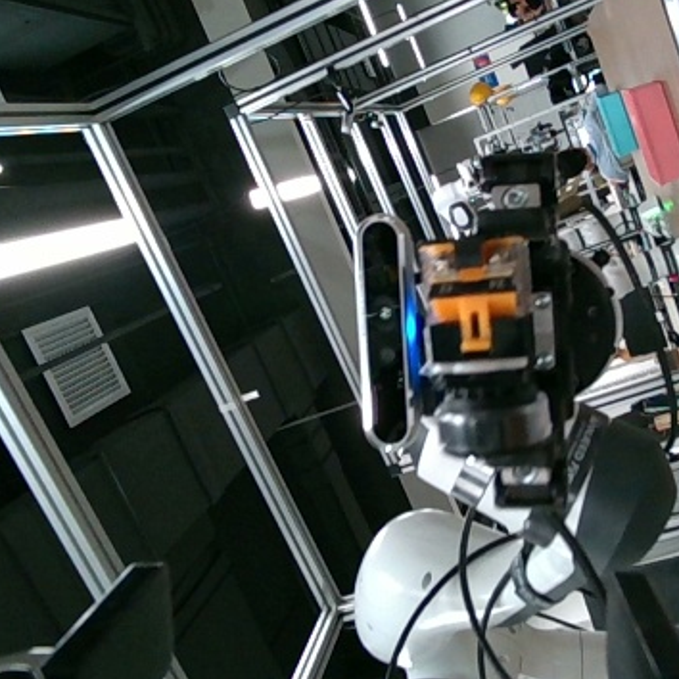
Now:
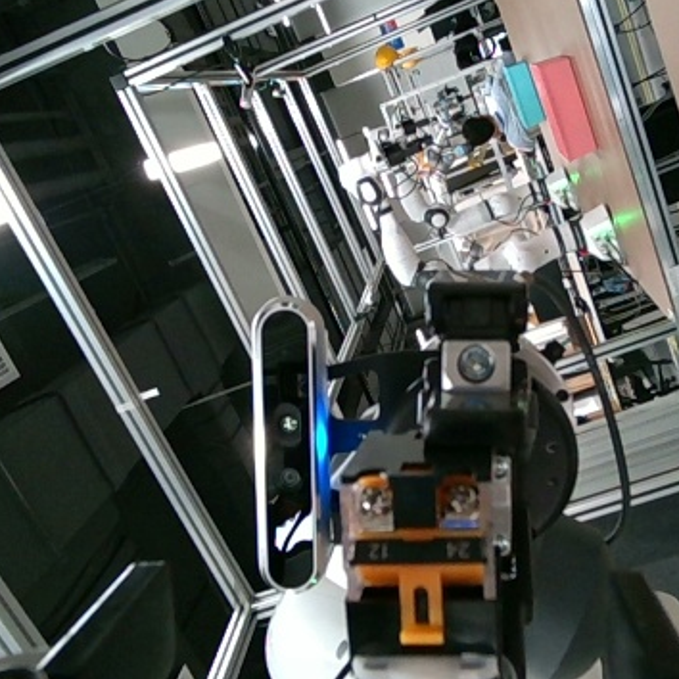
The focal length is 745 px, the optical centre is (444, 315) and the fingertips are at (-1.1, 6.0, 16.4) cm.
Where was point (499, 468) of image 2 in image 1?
[542, 301]
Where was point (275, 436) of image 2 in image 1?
[375, 323]
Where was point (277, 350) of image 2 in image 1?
[373, 254]
